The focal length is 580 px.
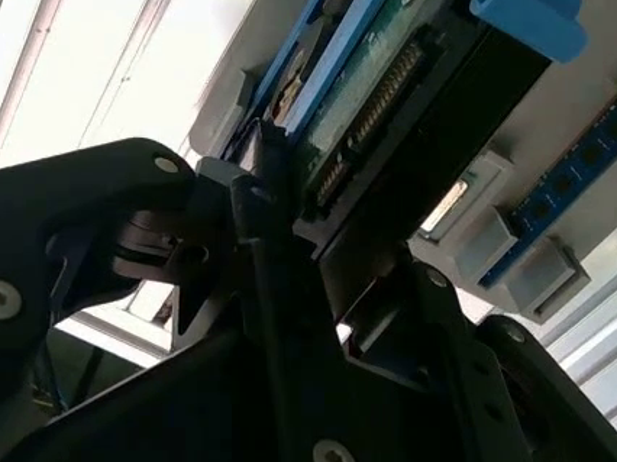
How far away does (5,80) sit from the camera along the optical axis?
260 mm

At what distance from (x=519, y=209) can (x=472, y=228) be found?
23 millimetres

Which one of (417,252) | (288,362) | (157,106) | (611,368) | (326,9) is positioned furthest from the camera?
(611,368)

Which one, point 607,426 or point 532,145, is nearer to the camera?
point 607,426

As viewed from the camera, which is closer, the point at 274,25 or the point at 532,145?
the point at 274,25

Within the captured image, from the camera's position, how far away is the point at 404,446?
0.270 feet

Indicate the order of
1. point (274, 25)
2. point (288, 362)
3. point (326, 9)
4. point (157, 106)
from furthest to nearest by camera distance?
point (157, 106), point (274, 25), point (326, 9), point (288, 362)

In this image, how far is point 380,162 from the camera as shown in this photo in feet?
0.354

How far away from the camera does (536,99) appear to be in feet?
0.851

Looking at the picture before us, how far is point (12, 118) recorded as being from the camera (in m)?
0.270

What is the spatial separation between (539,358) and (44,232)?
94 mm

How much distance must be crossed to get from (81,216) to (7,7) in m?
0.207

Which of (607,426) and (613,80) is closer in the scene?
(607,426)

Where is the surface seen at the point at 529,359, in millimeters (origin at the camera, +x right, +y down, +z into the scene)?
(43, 25, 114)

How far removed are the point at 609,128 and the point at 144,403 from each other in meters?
0.250

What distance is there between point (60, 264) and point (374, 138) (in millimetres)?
59

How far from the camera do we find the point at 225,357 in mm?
81

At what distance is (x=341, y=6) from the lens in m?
0.177

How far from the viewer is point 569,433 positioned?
103 millimetres

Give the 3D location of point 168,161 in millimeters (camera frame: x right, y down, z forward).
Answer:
(-27, -13, 108)

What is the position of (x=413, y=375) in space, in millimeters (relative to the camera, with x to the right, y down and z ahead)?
(19, 26, 107)

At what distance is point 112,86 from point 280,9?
87 mm

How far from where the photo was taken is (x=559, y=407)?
10.7cm
